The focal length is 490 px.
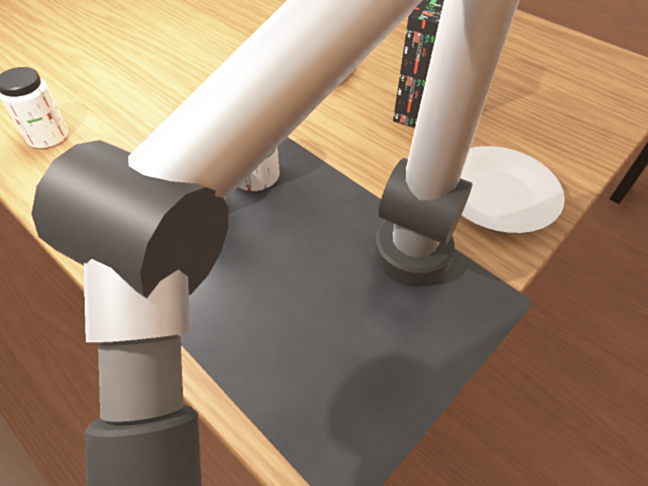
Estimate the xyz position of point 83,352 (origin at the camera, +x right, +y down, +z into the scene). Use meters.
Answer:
(-0.684, 0.313, 1.386)

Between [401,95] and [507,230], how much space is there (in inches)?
11.23

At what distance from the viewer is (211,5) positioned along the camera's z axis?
3.569 ft

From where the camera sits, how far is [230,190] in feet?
0.99

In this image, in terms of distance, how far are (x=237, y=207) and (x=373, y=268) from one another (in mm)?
217

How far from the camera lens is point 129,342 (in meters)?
0.27

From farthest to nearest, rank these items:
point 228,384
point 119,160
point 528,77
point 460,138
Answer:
point 528,77 > point 228,384 > point 460,138 > point 119,160

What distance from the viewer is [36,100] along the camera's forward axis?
0.72m

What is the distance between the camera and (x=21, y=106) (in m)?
0.71

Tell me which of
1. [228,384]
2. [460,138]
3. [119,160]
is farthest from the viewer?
[228,384]

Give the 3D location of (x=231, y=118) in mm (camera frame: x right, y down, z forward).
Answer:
(-53, -71, 279)

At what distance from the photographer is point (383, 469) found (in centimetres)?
48.2

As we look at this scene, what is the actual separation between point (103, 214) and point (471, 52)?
12.57 inches

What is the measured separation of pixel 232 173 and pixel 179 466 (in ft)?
0.55

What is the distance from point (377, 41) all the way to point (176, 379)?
242mm

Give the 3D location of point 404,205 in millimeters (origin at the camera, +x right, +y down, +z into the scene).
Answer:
(89, -42, 540)

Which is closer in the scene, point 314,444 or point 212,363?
point 314,444

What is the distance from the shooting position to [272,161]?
69.4 centimetres

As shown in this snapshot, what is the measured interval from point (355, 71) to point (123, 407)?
801mm

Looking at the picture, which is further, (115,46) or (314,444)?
(115,46)

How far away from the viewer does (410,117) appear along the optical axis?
0.81 metres

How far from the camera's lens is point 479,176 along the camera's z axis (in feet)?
2.45

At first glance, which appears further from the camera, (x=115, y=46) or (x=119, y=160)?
(x=115, y=46)
